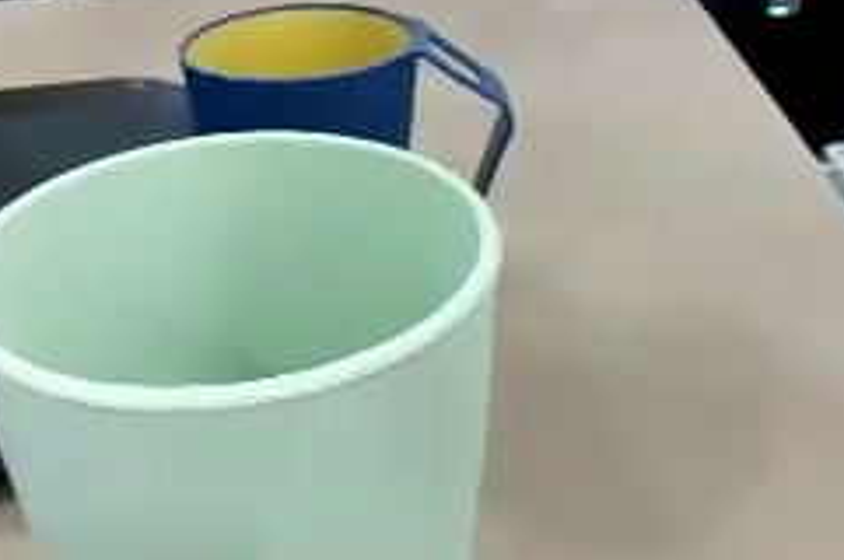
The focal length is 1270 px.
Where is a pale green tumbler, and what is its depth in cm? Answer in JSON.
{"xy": [225, 337], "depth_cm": 24.9}
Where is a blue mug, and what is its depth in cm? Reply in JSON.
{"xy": [358, 96], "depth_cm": 38.2}
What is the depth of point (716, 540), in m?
0.38
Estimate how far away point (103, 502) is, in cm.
17.6
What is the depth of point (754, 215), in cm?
54.8
